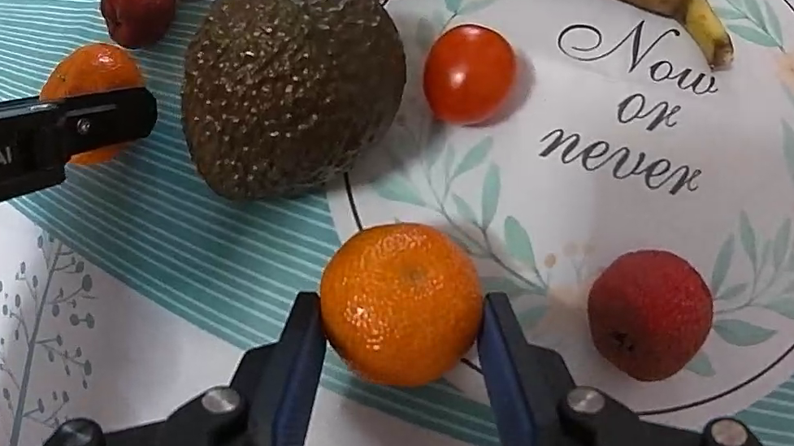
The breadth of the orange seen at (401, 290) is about 4 centimeters.
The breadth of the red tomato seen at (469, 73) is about 3 centimeters.
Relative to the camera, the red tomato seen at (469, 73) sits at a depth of 14 centimeters.
